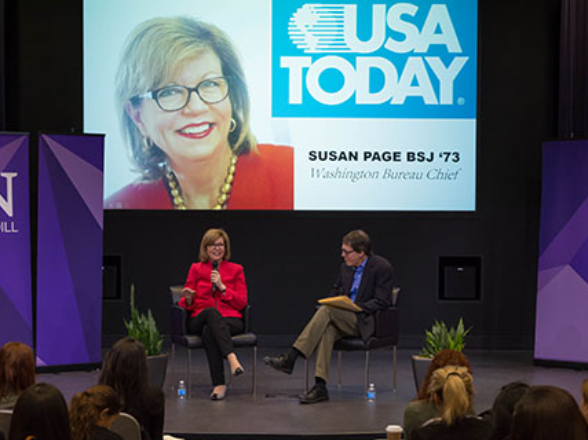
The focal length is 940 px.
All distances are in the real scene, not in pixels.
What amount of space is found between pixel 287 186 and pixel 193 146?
850mm

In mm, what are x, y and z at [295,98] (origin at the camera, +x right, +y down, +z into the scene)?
(11, -1019, 7895)

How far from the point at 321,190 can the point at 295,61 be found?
1103 millimetres

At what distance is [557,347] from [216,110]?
332 centimetres

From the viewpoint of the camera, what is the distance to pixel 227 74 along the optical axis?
7887 millimetres

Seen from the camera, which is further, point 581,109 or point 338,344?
point 581,109

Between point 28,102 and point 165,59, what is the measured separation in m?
1.23

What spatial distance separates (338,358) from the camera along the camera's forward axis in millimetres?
7342

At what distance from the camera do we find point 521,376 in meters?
6.91

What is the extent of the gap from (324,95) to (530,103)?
5.87ft

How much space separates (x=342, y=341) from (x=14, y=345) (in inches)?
116

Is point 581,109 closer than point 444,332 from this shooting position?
No

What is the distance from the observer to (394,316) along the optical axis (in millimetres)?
6329

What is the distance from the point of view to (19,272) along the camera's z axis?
662cm

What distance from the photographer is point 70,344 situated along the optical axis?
22.3 feet

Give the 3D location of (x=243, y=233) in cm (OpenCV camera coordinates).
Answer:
(-43, 11, 802)

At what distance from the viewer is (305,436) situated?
5.18 meters

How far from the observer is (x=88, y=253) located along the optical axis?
22.4ft

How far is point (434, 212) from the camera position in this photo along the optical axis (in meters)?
7.98

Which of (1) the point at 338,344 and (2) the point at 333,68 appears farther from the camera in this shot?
(2) the point at 333,68

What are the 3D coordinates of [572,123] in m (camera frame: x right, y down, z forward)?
(2.27, -0.79, 7.73)
